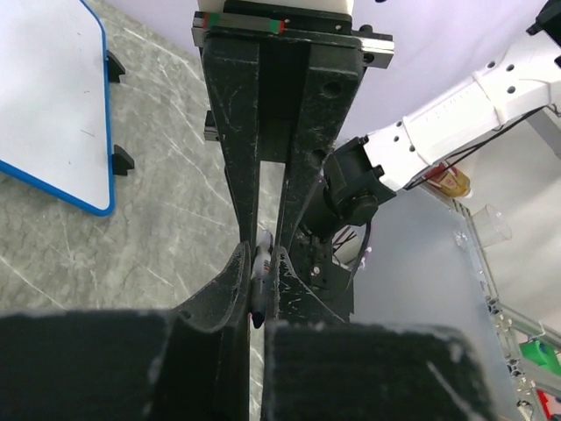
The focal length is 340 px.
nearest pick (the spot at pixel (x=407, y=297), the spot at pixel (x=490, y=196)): spot at pixel (x=407, y=297)
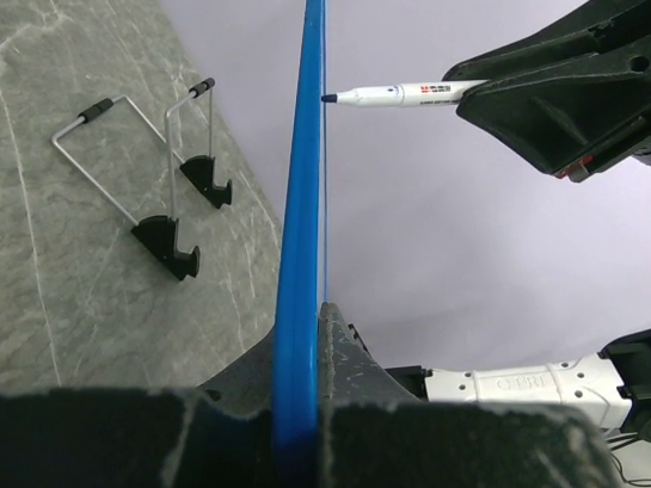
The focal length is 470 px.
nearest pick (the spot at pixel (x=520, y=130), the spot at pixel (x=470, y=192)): spot at pixel (x=520, y=130)
